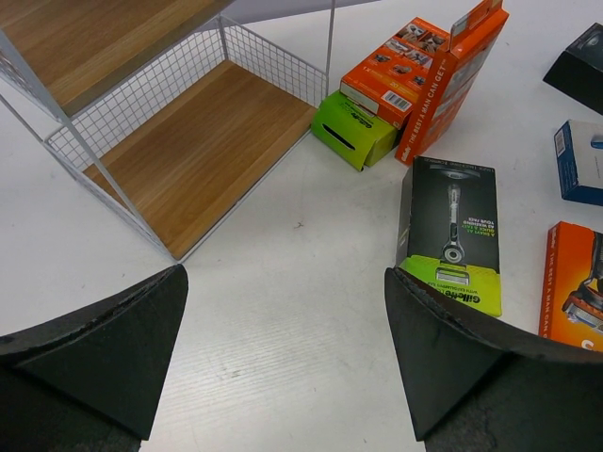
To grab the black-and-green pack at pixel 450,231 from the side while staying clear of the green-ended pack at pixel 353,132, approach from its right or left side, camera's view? Right
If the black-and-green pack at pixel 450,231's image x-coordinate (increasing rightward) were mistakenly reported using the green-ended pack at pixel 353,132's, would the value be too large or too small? Too small
